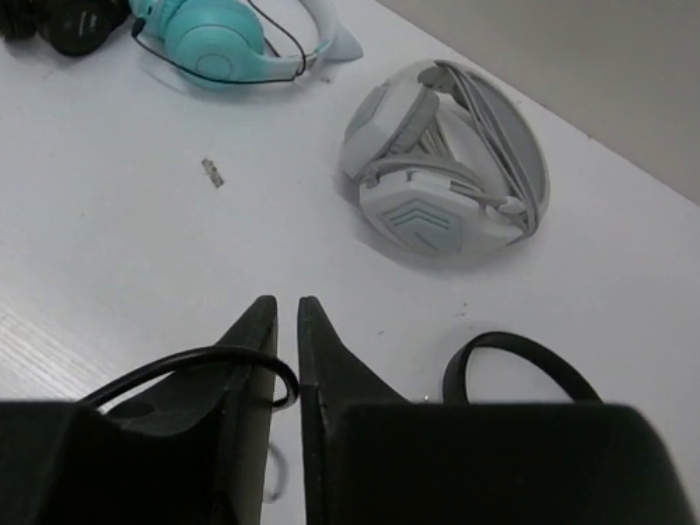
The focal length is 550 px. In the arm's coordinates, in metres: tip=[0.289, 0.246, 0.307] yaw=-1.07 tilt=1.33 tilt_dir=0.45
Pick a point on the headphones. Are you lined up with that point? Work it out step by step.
Headphones: at (73, 13)
Going straight down, the gripper lands at: (214, 432)
Error right in the picture: about -0.150 m
Error up in the picture: about 0.330 m
Picture right, in the arm's axes = (cos(yaw), sin(yaw)) = (cos(-1.07), sin(-1.07)) = (0.480, -0.877)
Picture up, in the arm's axes = (-sin(yaw), cos(yaw)) = (0.877, 0.480)
Move = error right * picture right + error up * picture up = -0.150 * (0.480, -0.877) + 0.330 * (0.877, 0.480) = (0.217, 0.290) m
Target = tip + move = (0.289, 0.246) + (0.217, 0.290) = (0.506, 0.536) m
Distance to move = sqrt(0.217^2 + 0.290^2) = 0.362 m
Lined up (within 0.02 m)? 0.362 >= 0.02, so no
